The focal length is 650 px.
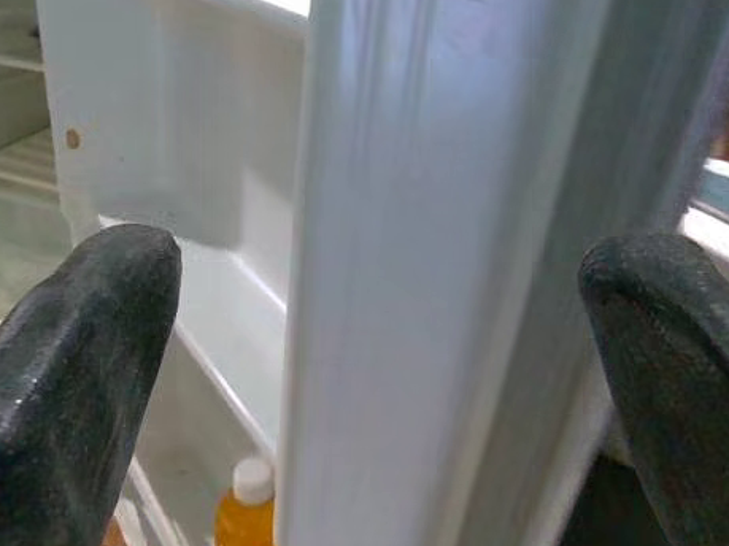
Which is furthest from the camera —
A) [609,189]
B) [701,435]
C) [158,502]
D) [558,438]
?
[158,502]

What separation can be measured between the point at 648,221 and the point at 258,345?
0.241 meters

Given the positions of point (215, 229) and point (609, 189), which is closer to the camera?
point (609, 189)

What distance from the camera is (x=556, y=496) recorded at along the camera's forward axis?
0.272 m

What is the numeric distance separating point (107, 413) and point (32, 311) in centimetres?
1.4

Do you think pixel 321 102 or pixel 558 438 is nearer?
pixel 321 102

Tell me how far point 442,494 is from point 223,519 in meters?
0.257

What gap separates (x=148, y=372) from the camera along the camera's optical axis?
0.088m

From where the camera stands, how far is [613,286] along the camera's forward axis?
9.2cm

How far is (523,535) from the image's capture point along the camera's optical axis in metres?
0.290

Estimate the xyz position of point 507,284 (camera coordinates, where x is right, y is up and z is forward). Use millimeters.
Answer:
(50, -4, 231)

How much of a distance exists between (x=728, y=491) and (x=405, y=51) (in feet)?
0.438

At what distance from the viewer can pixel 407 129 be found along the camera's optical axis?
18.5 centimetres

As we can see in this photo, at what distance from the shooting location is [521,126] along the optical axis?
7.71 inches

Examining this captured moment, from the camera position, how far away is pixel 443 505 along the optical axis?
29.6 cm

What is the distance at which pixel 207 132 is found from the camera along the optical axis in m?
0.440

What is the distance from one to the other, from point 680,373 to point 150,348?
67 mm

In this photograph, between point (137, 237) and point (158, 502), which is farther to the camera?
point (158, 502)

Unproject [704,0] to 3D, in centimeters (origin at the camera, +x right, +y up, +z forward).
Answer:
(9.1, 7.3, 17.2)

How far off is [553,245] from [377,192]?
6.9 cm

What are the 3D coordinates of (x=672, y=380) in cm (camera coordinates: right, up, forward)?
(3.7, -1.3, 8.0)

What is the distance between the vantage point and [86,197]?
1.634 feet

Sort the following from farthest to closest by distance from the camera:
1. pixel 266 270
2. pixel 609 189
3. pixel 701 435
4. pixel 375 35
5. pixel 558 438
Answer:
1. pixel 266 270
2. pixel 558 438
3. pixel 609 189
4. pixel 375 35
5. pixel 701 435
